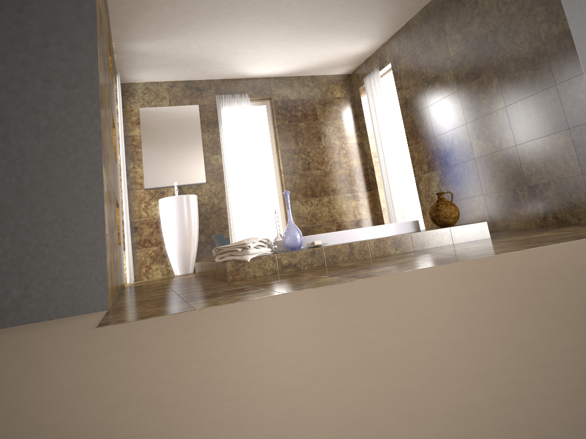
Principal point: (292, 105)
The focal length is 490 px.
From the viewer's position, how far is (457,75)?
506 cm

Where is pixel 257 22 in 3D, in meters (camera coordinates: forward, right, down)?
(5.34, -0.38, -0.90)

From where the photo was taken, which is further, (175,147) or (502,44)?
(175,147)

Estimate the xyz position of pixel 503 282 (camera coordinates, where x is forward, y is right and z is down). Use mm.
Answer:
(1328, 566, 475)

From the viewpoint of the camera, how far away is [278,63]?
6649 millimetres

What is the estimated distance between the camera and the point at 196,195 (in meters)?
6.05

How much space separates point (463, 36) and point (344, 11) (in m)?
1.27

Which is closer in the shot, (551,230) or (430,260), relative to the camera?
(430,260)

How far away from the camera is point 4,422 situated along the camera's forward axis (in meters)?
0.69

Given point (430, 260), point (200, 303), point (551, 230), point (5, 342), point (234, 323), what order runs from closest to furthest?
point (234, 323)
point (5, 342)
point (200, 303)
point (430, 260)
point (551, 230)

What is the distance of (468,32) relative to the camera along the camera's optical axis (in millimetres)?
4860

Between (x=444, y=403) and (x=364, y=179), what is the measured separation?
665cm

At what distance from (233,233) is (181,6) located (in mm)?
3018

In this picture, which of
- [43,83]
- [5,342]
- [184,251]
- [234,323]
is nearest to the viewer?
[234,323]

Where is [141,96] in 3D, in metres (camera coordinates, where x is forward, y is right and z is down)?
(6.52, -2.00, -0.12)

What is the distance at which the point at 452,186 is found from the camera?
5.25 meters

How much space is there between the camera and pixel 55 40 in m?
2.64

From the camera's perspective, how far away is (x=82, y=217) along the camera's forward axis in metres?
2.42

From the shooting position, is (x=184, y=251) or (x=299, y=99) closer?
(x=184, y=251)

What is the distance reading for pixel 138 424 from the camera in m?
0.60

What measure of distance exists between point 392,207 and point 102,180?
181 inches

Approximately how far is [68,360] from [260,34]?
4.72 meters

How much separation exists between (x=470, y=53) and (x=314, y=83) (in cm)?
284
